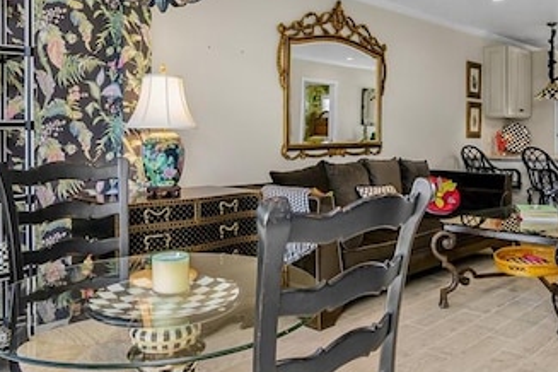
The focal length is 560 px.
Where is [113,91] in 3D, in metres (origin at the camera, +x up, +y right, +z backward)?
(0.62, -1.06, -3.67)

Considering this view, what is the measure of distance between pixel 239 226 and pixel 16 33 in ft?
5.70

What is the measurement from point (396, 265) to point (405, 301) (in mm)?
2992

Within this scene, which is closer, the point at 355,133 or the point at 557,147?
the point at 355,133

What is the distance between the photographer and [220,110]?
427 centimetres

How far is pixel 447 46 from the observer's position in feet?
21.3

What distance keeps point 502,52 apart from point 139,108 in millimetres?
5355

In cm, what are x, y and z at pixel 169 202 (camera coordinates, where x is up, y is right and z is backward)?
(-8, -61, -326)

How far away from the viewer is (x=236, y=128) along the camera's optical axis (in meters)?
4.39

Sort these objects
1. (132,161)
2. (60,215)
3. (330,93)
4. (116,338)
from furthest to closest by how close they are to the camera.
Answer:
1. (330,93)
2. (132,161)
3. (60,215)
4. (116,338)

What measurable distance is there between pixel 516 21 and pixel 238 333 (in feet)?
19.5

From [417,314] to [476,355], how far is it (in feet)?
2.38

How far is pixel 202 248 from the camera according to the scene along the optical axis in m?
3.42

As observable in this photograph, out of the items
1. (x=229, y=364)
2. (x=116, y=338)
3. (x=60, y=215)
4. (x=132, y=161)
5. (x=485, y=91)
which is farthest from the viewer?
(x=485, y=91)

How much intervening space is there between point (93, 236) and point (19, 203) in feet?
2.73

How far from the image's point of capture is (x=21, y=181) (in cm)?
221

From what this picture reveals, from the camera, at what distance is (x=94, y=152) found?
142 inches

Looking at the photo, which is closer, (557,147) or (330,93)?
(330,93)

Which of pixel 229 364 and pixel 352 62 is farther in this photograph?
pixel 352 62

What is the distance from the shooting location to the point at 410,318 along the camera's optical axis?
3767mm

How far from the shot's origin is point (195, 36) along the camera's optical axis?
13.3 feet

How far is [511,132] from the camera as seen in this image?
746cm

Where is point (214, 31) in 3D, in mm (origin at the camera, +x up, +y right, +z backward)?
(1162, -478, -4166)
